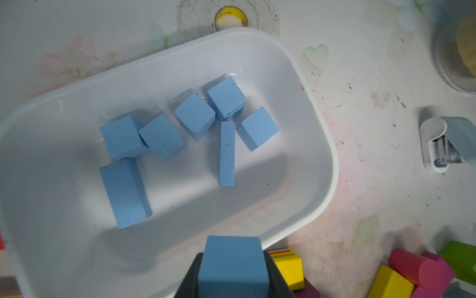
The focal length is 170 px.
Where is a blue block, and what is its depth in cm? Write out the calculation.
Position in the image: (121, 178)
Endpoints: (115, 162), (135, 222)
Span in pixels = √((135 − 115)² + (222 − 162)²) = 63 px
Actual span ≈ 5.8 cm
Distance from the camera = focal length × actual span / span in pixels = 170 × 5.8 / 63 = 15.7 cm
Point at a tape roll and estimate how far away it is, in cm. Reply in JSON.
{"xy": [200, 13], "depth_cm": 19.9}
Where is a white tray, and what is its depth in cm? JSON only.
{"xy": [73, 258], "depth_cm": 14.2}
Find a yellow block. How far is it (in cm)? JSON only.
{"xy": [390, 286], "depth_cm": 18.4}
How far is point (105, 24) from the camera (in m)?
0.190
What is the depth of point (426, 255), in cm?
20.6
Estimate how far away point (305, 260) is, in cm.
19.0
